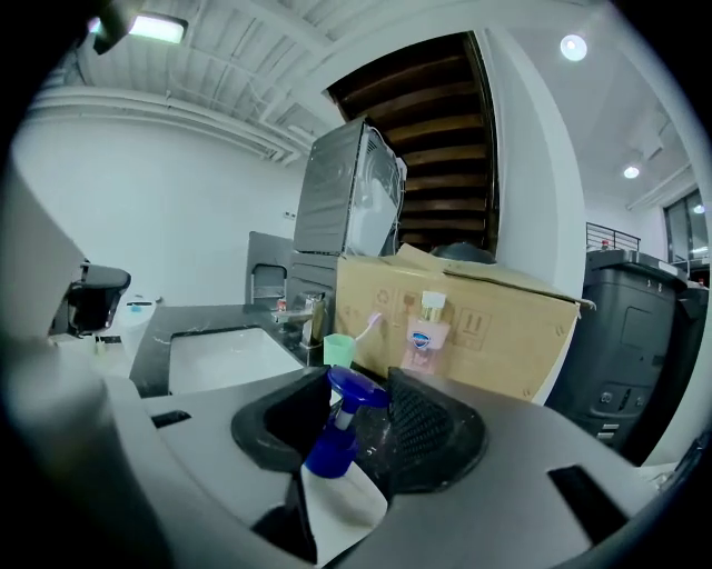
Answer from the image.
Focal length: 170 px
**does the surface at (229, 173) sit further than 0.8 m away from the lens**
Yep

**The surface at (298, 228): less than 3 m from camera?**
Yep

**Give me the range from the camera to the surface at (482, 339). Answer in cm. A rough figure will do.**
23 cm

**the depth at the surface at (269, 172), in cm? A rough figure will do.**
200 cm

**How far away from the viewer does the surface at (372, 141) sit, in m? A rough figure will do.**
0.80 m

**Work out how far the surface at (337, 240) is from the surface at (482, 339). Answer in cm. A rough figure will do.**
74 cm

